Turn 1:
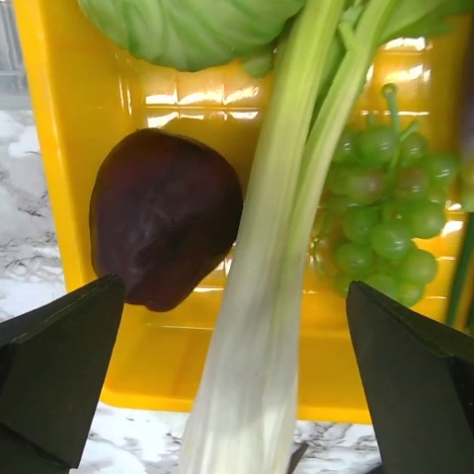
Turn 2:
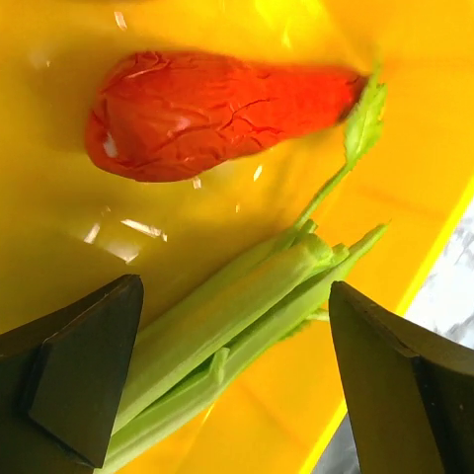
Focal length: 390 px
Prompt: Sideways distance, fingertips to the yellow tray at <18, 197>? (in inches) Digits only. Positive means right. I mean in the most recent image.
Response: -2.5

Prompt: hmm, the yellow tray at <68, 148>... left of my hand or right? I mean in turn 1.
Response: left

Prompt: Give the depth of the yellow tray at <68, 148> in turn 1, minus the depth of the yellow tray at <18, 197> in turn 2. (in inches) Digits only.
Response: 2.1

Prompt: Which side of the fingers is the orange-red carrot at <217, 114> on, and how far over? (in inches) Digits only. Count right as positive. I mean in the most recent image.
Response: -0.1

